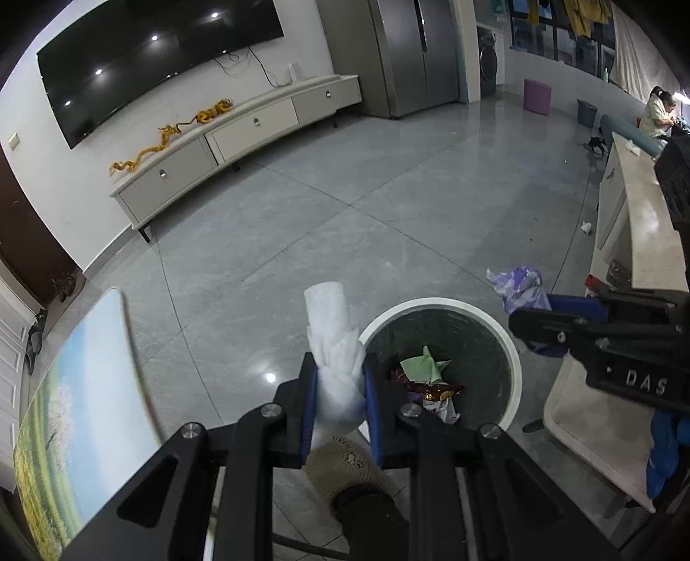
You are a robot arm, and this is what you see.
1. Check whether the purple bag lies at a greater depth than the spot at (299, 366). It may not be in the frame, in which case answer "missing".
No.
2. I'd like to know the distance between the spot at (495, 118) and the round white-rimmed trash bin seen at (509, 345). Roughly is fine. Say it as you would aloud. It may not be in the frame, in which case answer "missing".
Two hundred thirteen centimetres.
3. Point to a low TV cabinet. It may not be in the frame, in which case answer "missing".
(233, 134)
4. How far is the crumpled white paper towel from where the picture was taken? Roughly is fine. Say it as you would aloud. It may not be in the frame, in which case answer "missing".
Eleven centimetres.
